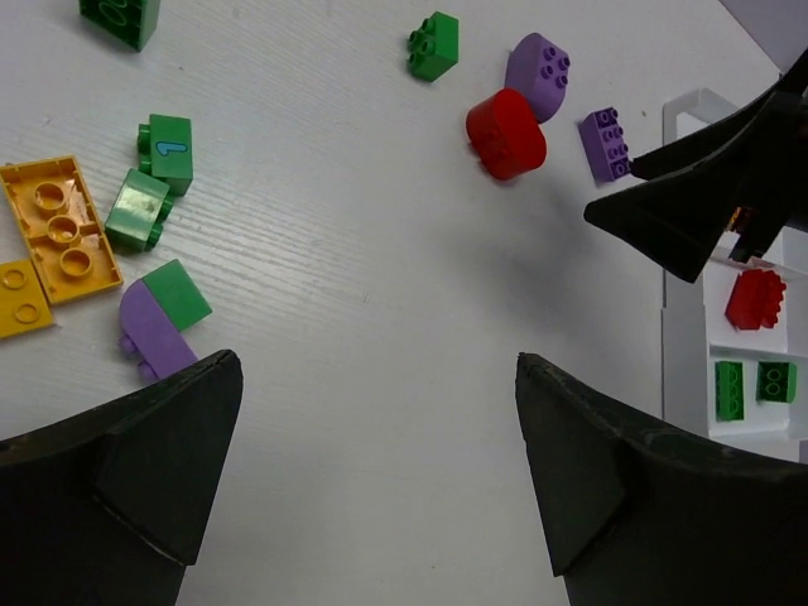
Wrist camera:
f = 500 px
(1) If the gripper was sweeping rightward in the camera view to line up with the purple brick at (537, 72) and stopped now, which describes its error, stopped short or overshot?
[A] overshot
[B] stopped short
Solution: B
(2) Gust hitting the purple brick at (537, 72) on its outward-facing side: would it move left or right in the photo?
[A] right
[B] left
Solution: B
